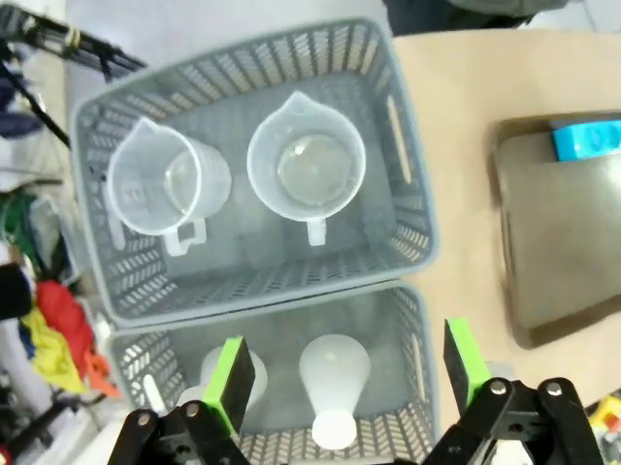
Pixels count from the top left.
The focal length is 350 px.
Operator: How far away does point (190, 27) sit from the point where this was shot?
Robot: 1221mm or so.
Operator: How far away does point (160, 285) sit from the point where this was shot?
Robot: 383mm or so.
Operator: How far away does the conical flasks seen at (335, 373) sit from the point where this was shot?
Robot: 346mm or so.
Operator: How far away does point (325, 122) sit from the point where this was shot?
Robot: 319mm or so.
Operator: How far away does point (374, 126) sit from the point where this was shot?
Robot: 377mm or so.
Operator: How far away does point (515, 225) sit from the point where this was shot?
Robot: 385mm or so.
